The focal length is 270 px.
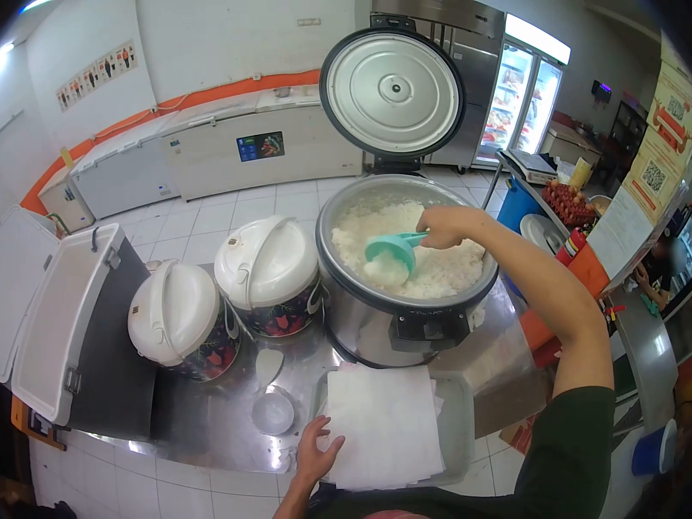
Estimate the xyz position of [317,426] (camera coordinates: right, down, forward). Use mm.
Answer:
(-52, 319, 433)

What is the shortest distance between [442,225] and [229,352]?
0.550m

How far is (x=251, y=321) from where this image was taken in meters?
0.590

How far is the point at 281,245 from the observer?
60.4 cm

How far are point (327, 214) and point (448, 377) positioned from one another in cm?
51.0

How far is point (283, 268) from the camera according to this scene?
59.9 centimetres

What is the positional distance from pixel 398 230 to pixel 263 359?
1.571 feet

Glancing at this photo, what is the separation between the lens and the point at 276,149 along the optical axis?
2265mm

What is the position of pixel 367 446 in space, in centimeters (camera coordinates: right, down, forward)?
(5.2, 41.8, 49.0)

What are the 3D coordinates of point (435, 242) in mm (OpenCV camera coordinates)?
(136, -27, 390)

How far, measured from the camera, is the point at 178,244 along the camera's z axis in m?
2.037

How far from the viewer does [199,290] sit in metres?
0.508

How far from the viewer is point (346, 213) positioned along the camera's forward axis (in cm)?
59.6

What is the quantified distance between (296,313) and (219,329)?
7.11 inches

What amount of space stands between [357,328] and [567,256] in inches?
43.42

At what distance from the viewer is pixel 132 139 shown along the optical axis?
6.485 ft

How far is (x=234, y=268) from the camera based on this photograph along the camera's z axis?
1.789 feet
